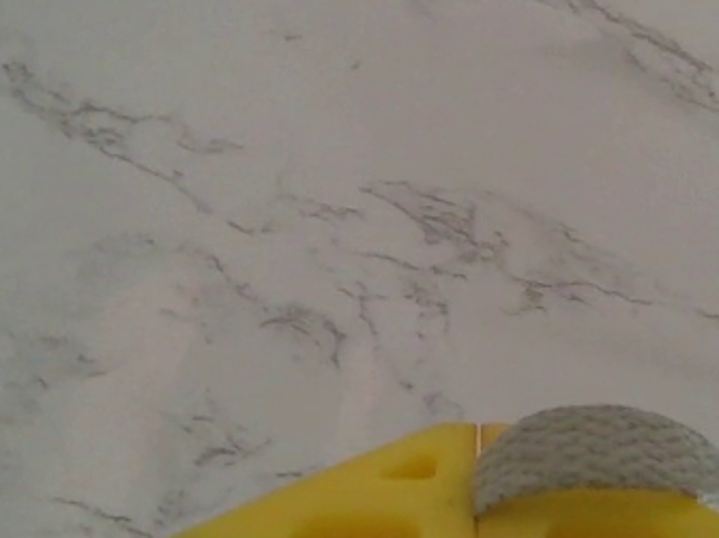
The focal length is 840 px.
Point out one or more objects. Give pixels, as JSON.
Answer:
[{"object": "flat white lace", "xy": [649, 455]}]

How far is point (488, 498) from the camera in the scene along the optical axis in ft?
0.247

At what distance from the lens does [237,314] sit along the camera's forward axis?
0.824 feet

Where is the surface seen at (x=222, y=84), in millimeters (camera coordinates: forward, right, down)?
(286, -46, -62)

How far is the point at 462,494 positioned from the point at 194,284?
7.38 inches

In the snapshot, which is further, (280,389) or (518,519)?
(280,389)

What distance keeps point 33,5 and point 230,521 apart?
10.45 inches

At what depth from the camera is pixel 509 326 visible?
25.6 centimetres

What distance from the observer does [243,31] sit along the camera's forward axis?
11.73 inches

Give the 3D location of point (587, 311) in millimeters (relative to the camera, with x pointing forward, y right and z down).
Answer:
(260, 72, 14)

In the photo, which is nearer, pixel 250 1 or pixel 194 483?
pixel 194 483

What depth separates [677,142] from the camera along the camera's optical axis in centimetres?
29.3

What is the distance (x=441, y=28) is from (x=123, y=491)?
189mm

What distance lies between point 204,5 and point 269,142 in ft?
0.205

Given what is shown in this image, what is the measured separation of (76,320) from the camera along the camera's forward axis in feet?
0.809

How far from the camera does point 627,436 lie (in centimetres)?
7.8

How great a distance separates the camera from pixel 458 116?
11.39 inches

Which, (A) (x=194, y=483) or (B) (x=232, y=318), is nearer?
(A) (x=194, y=483)
